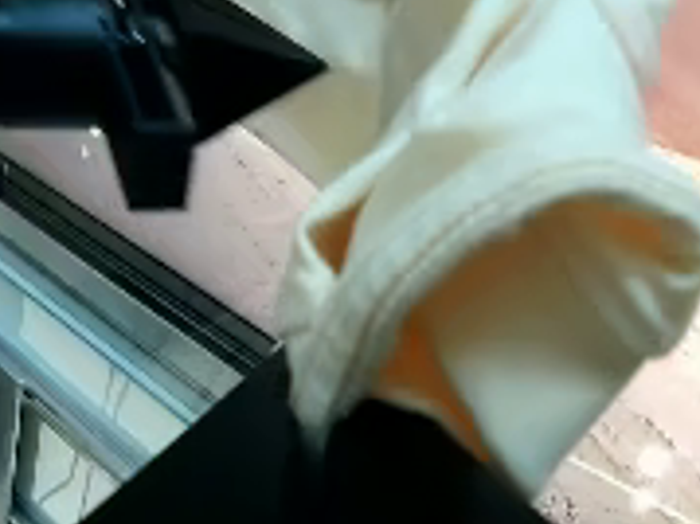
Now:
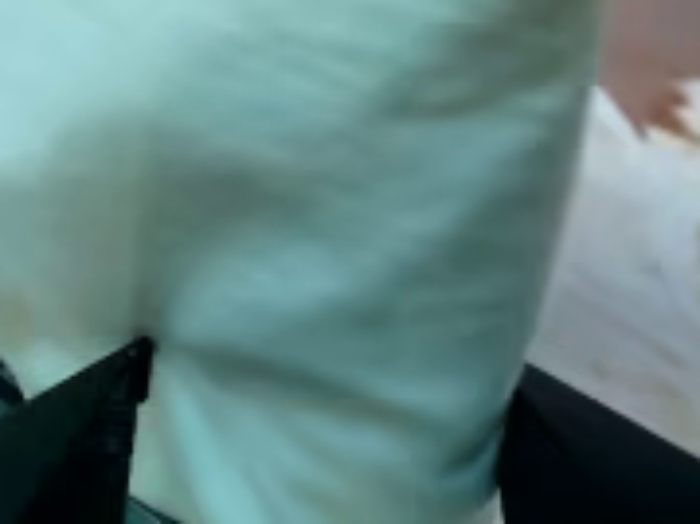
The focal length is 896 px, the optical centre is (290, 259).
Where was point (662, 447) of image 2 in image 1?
on the gripper
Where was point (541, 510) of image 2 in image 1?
on the gripper
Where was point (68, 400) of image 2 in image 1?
on the gripper
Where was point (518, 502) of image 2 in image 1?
on the gripper
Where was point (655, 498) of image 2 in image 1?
on the gripper
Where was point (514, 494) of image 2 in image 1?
on the gripper
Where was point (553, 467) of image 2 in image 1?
on the gripper
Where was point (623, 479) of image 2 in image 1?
on the gripper
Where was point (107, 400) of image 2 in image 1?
on the gripper
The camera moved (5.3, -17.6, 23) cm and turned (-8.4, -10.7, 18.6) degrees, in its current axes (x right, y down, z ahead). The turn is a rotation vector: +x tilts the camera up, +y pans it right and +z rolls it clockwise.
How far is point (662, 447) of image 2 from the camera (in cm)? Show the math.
Same point in image 1: it moves with the camera, so can't triangulate
Estimated depth ≈ 12.0 cm
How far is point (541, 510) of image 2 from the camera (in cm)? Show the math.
Same point in image 1: it moves with the camera, so can't triangulate
Estimated depth ≈ 13.5 cm
